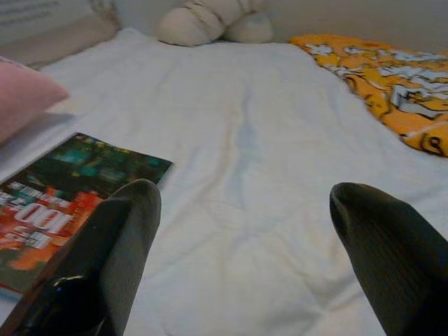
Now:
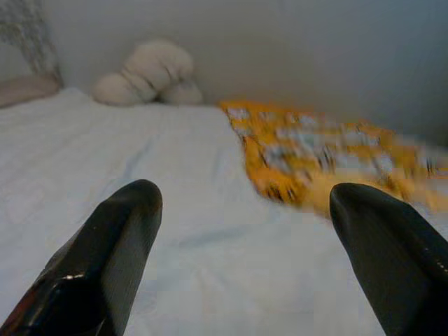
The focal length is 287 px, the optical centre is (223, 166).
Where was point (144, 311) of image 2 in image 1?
[364, 296]
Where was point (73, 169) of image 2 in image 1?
[185, 118]
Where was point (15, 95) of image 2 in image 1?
[82, 38]
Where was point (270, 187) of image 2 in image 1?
[422, 134]
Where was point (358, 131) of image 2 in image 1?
out of view
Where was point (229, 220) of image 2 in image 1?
[396, 176]
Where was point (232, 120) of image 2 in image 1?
[315, 55]
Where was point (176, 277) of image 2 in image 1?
hidden
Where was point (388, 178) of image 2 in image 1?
out of view
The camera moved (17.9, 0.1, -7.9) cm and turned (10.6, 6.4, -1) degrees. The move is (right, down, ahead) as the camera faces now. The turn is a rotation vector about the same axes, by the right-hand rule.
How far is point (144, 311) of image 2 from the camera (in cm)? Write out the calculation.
Match in image 1: (364, 296)
Lens distortion: small
Without the rotation = (364, 296) rotated by (-10.6, -6.4, 1) degrees = (336, 360)
Parallax in x = 336 - 144 = 192 px
Pixels from centre = 336 - 223 = 113 px
Depth = (focal length × move right - pixels from centre × move ahead) / parallax = (287 × 17.9 - 113 × (-7.9)) / 192 = (5137.3 - (-892.7)) / 192 = 6030 / 192 = 31.4 cm
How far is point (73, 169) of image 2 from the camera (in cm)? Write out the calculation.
Match in image 1: (185, 118)
Lens distortion: small
Without the rotation = (185, 118) rotated by (-10.6, -6.4, 1) degrees = (153, 170)
Parallax in x = 153 - 73 = 80 px
Pixels from centre = 153 - 223 = -70 px
Depth = (focal length × move right - pixels from centre × move ahead) / parallax = (287 × 17.9 - (-70) × (-7.9)) / 80 = (5137.3 - 553) / 80 = 4584.3 / 80 = 57.3 cm
